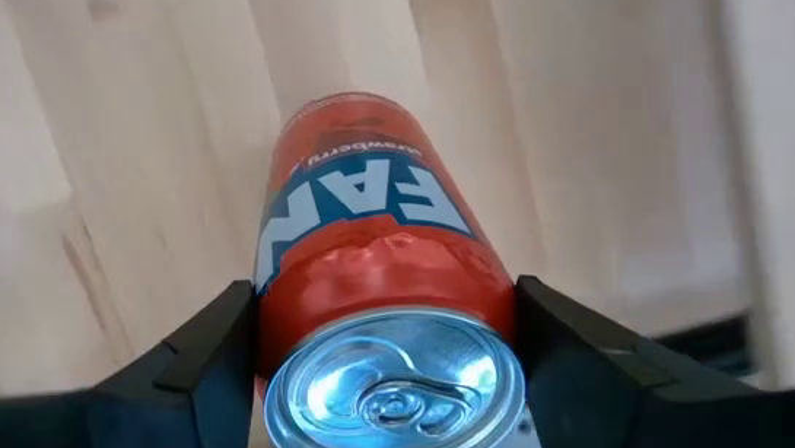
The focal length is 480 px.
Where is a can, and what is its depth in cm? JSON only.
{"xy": [388, 365], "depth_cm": 8.8}
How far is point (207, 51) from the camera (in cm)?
29.0
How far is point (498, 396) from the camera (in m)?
0.092
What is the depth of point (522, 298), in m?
0.096
